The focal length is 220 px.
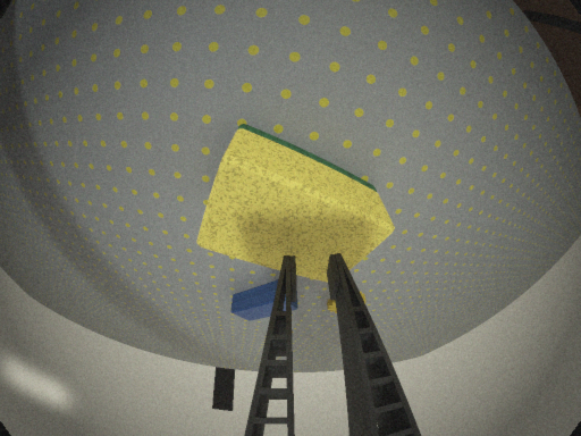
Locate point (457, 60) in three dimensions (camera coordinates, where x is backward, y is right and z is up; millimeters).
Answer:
(-69, 86, 81)

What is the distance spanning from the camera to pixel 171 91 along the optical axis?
0.084m

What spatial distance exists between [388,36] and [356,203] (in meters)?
0.081

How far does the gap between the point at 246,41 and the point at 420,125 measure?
96mm

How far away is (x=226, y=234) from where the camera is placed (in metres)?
0.098

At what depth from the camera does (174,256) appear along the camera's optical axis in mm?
171

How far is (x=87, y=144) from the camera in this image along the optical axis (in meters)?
0.094

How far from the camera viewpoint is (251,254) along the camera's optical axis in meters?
0.108

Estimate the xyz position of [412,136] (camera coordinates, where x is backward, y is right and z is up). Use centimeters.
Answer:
(-10.3, 6.7, 4.5)

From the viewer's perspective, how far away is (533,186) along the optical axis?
0.395 ft

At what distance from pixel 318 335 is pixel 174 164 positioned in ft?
1.078

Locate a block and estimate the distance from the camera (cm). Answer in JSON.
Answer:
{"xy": [257, 302], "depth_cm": 18.9}

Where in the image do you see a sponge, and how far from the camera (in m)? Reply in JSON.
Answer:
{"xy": [289, 207], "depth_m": 0.088}

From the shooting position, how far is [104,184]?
0.117m

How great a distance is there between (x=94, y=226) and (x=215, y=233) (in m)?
0.152

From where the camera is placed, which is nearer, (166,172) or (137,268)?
(166,172)

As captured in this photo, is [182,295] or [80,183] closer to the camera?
[80,183]

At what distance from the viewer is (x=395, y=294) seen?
0.761ft

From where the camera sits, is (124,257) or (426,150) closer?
(426,150)
